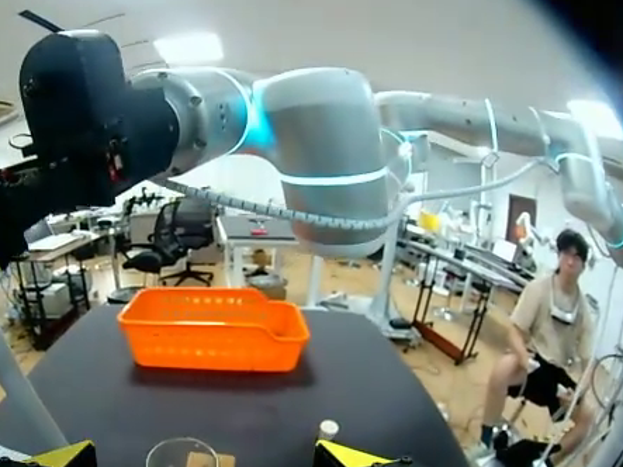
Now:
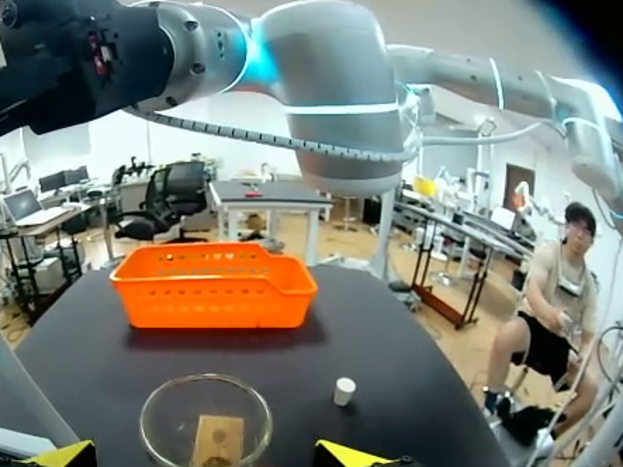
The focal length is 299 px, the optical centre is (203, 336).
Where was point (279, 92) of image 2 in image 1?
[275, 158]
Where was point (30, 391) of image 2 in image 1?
[45, 421]
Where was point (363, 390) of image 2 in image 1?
[346, 431]
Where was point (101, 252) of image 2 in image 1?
[109, 281]
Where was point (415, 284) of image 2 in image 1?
[416, 321]
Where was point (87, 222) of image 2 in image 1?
[96, 250]
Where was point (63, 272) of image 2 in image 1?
[70, 298]
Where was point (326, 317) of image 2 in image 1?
[318, 361]
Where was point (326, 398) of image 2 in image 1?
[312, 437]
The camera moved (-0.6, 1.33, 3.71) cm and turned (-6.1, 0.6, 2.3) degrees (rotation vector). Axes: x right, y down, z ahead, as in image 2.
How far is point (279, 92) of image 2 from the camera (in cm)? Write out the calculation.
Match in image 1: (275, 158)
Lens distortion: too large to triangulate
Depth ~ 17.3 cm
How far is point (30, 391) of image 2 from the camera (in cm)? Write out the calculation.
Match in image 1: (45, 421)
Lens distortion: too large to triangulate
Depth ~ 20.2 cm
